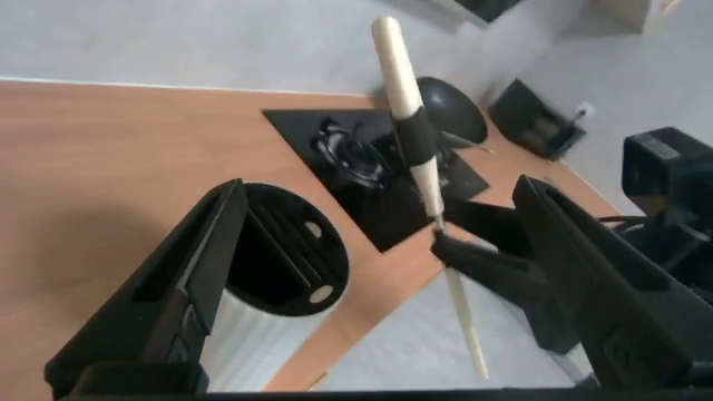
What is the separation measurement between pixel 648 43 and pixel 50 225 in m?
2.376

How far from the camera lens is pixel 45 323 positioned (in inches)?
14.01

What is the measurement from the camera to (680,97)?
171.9 cm

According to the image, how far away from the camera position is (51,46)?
56.3 centimetres

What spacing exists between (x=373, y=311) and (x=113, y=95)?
585mm

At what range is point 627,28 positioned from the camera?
1.784 metres

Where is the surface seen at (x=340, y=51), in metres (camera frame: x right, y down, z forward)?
(-0.038, -0.408, 0.965)

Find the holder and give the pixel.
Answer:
(240, 333)

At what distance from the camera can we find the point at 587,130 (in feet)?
6.468

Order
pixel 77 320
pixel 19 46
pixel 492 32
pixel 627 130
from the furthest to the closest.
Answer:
1. pixel 627 130
2. pixel 492 32
3. pixel 19 46
4. pixel 77 320

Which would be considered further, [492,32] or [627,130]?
[627,130]

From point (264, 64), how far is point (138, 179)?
1.512 ft

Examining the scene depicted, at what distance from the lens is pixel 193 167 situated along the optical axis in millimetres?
614

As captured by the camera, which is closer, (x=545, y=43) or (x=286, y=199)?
(x=286, y=199)

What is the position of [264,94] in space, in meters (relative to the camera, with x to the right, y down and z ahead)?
(-0.225, -0.276, 0.904)

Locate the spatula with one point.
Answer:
[402,95]

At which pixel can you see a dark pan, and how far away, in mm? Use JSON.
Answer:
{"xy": [446, 100], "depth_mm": 1211}

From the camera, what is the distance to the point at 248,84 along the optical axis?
2.904 feet

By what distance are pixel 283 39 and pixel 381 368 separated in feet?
4.169

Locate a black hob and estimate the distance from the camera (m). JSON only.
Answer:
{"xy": [361, 167], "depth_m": 0.850}

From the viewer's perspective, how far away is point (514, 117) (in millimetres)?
1791
